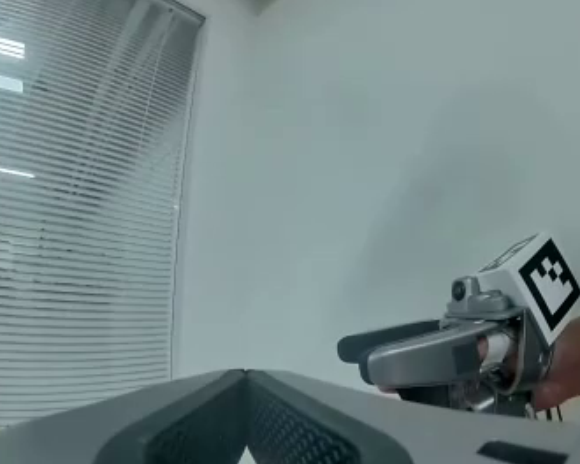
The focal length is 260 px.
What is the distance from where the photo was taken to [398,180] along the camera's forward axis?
2.193 feet

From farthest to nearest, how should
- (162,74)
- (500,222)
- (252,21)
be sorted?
(252,21)
(162,74)
(500,222)

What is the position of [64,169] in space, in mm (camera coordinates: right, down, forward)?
(-651, -190, 601)

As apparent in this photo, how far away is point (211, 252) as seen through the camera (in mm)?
889

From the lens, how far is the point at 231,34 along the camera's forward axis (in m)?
1.14

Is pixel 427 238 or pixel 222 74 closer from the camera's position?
pixel 427 238

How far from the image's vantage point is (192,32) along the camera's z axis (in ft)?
3.30

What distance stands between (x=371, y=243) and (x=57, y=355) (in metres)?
0.91

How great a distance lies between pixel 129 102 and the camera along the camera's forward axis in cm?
77.3

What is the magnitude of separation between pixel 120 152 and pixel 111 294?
460mm

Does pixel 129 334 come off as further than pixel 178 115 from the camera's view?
No

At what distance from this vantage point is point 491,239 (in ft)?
1.70

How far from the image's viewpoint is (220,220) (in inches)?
36.78

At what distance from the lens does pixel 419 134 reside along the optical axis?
65.4 cm

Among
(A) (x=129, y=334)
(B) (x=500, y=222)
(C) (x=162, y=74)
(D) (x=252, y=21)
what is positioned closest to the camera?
(B) (x=500, y=222)

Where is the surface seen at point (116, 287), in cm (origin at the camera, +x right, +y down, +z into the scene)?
(-51.6, 16.7, 68.3)

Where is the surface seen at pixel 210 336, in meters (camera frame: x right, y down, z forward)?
(-0.265, 0.356, 0.829)

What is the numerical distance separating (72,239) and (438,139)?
3.347 feet

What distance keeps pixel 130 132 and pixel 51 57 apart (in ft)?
1.27

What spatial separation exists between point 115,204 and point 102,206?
1.56 inches

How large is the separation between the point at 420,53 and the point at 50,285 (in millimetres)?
1246

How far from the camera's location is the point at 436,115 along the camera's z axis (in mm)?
631

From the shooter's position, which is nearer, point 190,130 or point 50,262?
point 50,262
